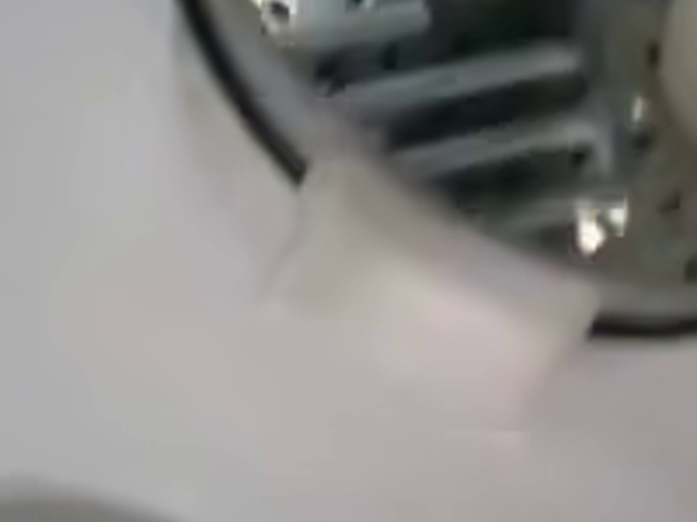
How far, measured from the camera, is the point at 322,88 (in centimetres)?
36.7

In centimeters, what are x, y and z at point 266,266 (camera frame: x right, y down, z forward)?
(-3.4, 0.3, 49.7)

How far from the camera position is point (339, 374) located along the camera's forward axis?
48.9 cm

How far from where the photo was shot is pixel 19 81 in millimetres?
505

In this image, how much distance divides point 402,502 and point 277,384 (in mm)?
73

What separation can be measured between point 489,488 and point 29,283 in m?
0.210

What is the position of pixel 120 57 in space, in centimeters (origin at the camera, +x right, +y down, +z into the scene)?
(-9.5, -8.5, 51.3)

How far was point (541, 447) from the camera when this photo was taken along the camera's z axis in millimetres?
491

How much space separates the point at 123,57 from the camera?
0.513 m

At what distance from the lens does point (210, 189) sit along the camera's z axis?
50.3 cm

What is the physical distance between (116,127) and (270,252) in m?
0.083

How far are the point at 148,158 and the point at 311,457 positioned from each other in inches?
5.68

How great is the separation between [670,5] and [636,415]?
19.3cm

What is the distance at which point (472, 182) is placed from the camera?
36.6 cm

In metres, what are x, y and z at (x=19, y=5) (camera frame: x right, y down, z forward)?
(-0.136, -0.105, 0.514)

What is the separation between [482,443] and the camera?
48.9 cm

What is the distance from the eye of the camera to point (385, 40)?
37.4 centimetres

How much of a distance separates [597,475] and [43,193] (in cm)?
26.4
